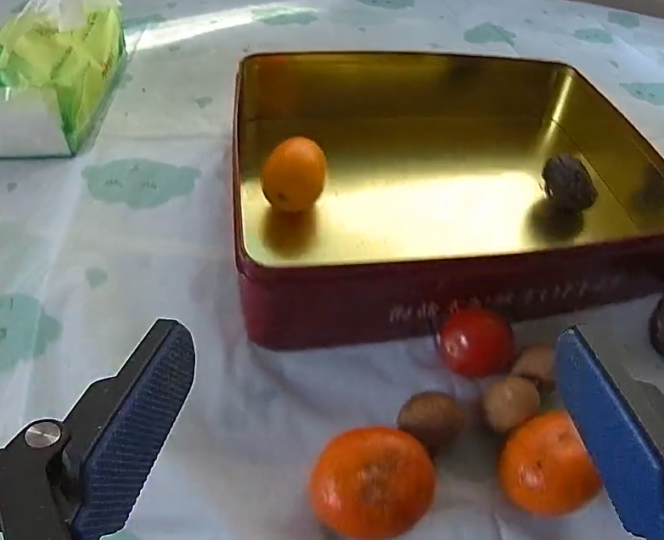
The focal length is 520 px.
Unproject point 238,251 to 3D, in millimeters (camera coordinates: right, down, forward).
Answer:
(-35, -6, 194)

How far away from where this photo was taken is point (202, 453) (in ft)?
0.615

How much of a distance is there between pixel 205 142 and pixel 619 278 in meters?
0.252

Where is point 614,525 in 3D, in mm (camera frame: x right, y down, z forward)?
(108, 108, 170)

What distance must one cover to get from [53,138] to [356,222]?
19.4cm

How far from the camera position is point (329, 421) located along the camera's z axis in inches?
7.95

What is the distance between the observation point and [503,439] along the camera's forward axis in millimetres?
198

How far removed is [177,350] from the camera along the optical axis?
0.366 feet

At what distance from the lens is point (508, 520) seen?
175 millimetres

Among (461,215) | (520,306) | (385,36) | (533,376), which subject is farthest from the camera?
(385,36)

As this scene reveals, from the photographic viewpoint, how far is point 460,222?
0.929ft

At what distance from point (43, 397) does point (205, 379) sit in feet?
0.235

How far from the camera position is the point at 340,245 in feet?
0.871

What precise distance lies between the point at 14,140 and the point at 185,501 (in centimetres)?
24.4

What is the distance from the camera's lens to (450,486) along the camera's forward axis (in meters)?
0.185

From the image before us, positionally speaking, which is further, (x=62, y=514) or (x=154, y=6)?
(x=154, y=6)

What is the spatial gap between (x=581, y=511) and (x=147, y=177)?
27.7 centimetres

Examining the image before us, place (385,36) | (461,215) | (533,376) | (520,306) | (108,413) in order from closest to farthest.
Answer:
(108,413) < (533,376) < (520,306) < (461,215) < (385,36)

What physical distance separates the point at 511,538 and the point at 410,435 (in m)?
0.059

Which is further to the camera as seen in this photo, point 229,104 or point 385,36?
point 385,36

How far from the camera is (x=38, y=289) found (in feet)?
0.749

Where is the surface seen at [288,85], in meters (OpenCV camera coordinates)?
(-0.029, -0.116, 0.317)

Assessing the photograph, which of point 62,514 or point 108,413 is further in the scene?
point 108,413
